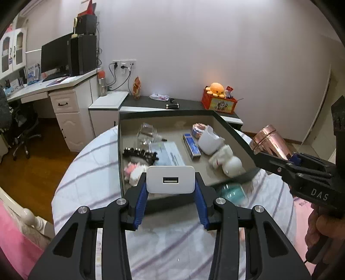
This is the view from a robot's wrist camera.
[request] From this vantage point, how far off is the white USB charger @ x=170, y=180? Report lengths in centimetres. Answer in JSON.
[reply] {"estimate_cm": 9.8}
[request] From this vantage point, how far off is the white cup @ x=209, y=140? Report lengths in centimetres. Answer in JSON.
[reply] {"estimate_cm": 28.3}
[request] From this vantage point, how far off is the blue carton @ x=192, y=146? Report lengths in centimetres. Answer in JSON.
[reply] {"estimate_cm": 29.7}
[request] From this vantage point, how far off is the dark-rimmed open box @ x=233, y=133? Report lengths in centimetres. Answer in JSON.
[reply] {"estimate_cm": 30.9}
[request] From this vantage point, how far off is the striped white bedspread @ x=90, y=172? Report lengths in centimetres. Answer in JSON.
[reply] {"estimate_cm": 22.3}
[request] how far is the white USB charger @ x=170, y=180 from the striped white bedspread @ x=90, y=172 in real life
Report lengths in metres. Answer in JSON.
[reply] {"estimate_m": 0.201}
